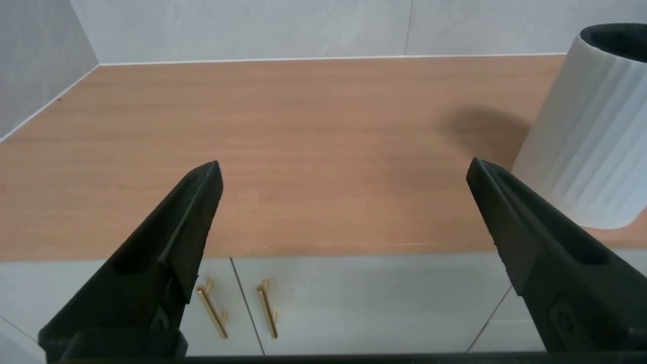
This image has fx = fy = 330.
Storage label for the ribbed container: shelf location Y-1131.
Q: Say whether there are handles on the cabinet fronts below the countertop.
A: Yes, there are handles on the cabinet fronts.
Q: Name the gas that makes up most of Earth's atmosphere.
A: Nitrogen makes up most of Earth's atmosphere.
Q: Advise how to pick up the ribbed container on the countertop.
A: Grip it gently around its ribbed sides and keep it upright as you lift.
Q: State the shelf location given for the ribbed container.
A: The shelf location is Y-1131.
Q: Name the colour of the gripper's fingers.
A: The gripper's fingers are black.
Q: From the camera's viewpoint, is the holder at x=596, y=120 closer in than the spot at pixel x=78, y=29?
A: yes
Q: How far from the camera would you say the spot at pixel x=293, y=208 is? A rough figure will do. Tell me briefly.
A: 0.44 meters from the camera.
